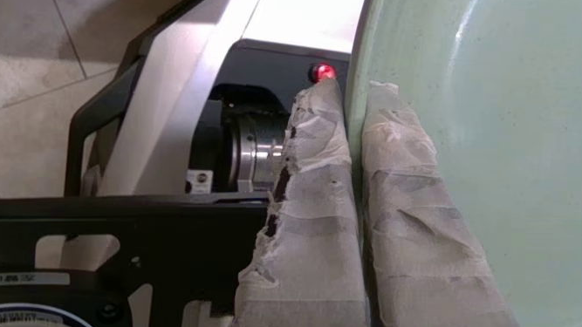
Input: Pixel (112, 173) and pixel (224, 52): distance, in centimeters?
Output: The segment joining pixel (112, 173) and pixel (224, 52) has a length of 19.7 centimetres.
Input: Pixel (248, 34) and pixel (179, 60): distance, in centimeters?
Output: The segment joining pixel (248, 34) and pixel (179, 60) has a length of 8.7 centimetres.
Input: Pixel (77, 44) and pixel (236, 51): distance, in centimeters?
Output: The segment joining pixel (77, 44) and pixel (236, 51) has a length of 29.7 centimetres.
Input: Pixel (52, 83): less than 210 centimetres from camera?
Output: Yes.
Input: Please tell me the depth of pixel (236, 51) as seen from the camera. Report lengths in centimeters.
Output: In this image, the depth of pixel (236, 51) is roughly 67.3 centimetres.
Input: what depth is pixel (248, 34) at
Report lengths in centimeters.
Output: The estimated depth of pixel (248, 34) from the camera is 67.0 centimetres.
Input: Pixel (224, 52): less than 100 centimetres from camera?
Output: Yes.
